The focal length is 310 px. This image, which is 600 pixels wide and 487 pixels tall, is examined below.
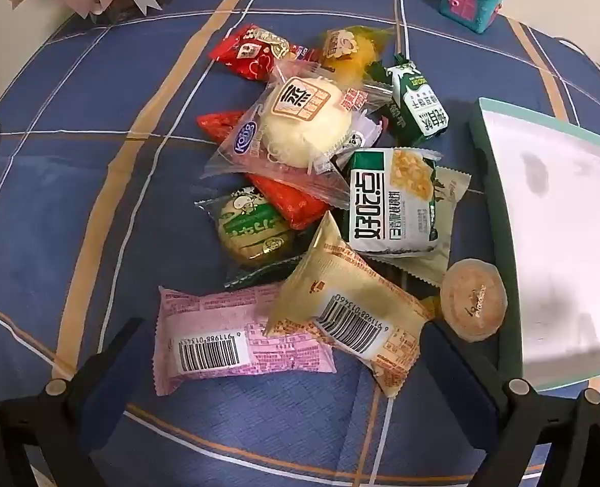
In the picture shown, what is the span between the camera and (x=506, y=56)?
294mm

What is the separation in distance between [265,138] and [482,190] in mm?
179

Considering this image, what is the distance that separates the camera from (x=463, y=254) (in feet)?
0.68

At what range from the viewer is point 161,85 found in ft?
0.90

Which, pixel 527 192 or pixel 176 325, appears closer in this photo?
pixel 176 325

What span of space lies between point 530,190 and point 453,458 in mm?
229

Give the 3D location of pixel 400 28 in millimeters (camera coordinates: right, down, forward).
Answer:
(127, -259, 302)

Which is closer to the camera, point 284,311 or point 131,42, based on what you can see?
point 284,311

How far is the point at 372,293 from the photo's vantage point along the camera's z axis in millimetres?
142

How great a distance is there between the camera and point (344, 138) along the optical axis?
17.3 centimetres

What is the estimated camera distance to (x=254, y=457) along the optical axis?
16.5 centimetres

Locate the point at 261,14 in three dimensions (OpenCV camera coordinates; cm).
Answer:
(-4.6, -28.9, 31.7)

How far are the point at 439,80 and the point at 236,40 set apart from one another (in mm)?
206

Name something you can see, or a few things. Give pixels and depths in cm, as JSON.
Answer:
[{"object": "pink barcode packet", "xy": [235, 339], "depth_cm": 16.2}]

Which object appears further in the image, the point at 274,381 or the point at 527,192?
the point at 527,192

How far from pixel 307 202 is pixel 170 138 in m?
0.15

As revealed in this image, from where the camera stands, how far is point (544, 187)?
22.6cm

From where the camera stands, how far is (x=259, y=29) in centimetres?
24.0
